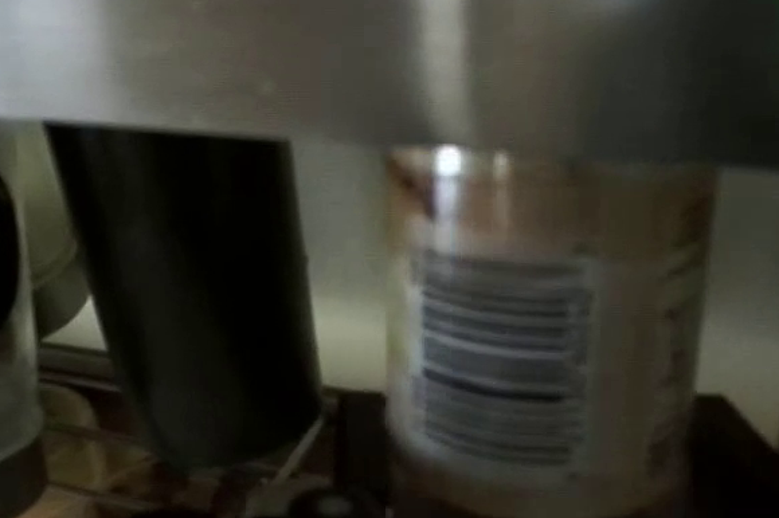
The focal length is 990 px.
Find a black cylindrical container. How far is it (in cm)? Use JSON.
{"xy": [177, 197], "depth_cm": 15.3}
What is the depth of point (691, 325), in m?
0.126
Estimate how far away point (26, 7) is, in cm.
11.0
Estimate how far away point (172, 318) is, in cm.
16.5
